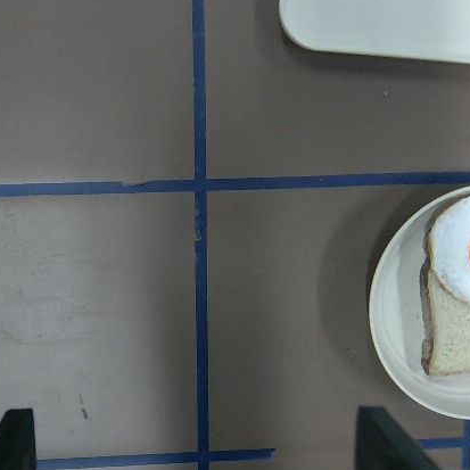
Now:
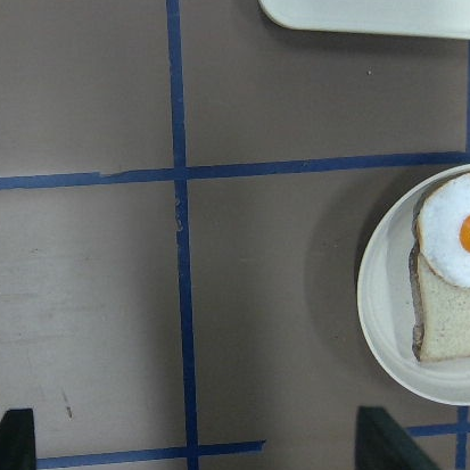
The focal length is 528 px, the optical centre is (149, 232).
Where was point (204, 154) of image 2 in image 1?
[224, 167]
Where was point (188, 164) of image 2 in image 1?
[208, 176]
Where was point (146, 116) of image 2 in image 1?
[169, 129]
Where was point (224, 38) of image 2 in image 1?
[247, 57]
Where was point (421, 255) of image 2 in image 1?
[432, 271]
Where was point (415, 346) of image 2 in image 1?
[424, 360]
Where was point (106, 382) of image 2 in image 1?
[122, 386]
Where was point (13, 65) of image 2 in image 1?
[44, 77]
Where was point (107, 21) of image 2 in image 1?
[135, 37]
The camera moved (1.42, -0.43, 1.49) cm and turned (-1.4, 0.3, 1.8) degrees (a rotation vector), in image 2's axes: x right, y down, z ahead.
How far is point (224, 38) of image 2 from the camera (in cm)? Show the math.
In image 1: (247, 57)
Lens distortion: small
Without the rotation = (247, 57) rotated by (1.4, -0.3, -1.8) degrees = (239, 40)
Parallax in x = 239 - 224 = 15 px
Pixels from centre = 239 - 149 = 90 px
Depth = (focal length * move right - pixels from centre * move ahead) / parallax = (528 * 1.42 - 90 * 1.49) / 15 = (749.76 - 134.1) / 15 = 615.66 / 15 = 41.0 cm
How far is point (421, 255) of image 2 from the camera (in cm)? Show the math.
In image 1: (432, 271)
Lens distortion: small
Without the rotation = (432, 271) rotated by (1.4, -0.3, -1.8) degrees = (429, 249)
Parallax in x = 429 - 421 = 8 px, too small to triangulate
Depth by eye: about 42.1 cm
